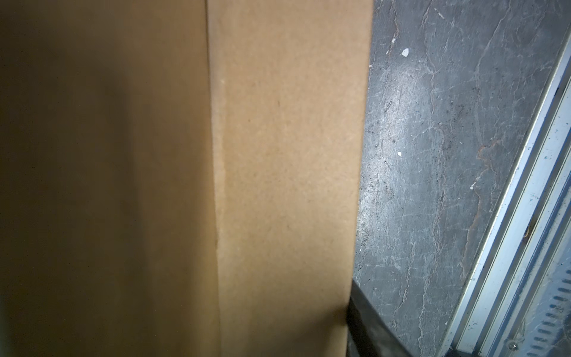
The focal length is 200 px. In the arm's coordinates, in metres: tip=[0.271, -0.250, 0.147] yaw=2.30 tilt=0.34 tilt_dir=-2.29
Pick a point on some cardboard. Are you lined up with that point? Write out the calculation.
Cardboard: at (238, 289)
Where the gripper would land: (290, 200)
Error right in the picture ≈ -0.012 m
Error up in the picture ≈ 0.021 m, ignoring height (the point only appears below the landing spot because of the viewpoint)
Picture right, in the arm's axes = (cos(yaw), sin(yaw)) = (cos(2.30), sin(2.30)) = (-0.666, 0.746)
Picture up, in the arm's axes = (-sin(yaw), cos(yaw)) = (-0.746, -0.666)
Move = error right * picture right + error up * picture up = -0.012 * (-0.666, 0.746) + 0.021 * (-0.746, -0.666) = (-0.008, -0.023) m
Goal = tip + move = (0.271, -0.250) + (-0.008, -0.023) = (0.263, -0.273) m
Distance to move = sqrt((-0.008)^2 + (-0.023)^2) = 0.024 m
Lined up (within 0.02 m)? 0.024 >= 0.02, so no
